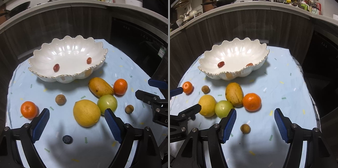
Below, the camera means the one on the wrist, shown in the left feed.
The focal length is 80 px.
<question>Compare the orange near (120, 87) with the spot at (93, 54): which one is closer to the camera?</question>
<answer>The orange near (120, 87)</answer>
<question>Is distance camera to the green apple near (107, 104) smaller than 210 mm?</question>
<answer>Yes</answer>
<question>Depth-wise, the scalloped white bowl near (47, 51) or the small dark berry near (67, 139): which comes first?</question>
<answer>The small dark berry</answer>
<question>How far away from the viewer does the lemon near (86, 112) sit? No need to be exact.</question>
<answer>136 mm</answer>
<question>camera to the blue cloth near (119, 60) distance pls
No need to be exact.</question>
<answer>311 mm</answer>
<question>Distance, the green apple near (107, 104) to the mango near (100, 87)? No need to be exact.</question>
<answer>53 mm</answer>
